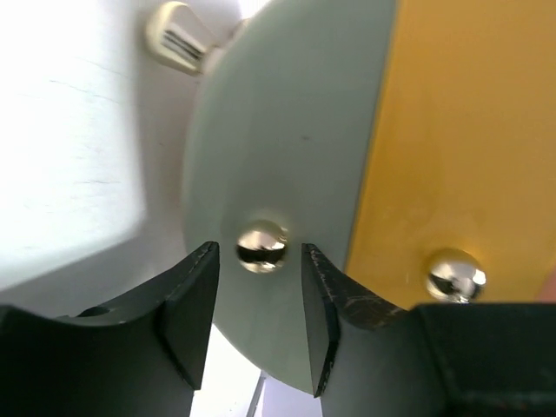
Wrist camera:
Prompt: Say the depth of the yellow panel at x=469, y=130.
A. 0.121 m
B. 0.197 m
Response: A

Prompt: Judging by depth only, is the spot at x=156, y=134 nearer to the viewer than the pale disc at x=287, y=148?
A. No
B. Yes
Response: A

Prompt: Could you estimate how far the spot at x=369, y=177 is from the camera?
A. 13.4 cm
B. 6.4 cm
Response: A

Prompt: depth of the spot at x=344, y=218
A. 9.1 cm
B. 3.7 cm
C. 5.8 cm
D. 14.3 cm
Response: D

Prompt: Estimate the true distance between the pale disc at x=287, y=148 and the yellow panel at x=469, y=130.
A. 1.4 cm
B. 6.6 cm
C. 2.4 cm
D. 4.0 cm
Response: B

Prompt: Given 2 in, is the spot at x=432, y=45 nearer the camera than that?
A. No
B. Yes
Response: A

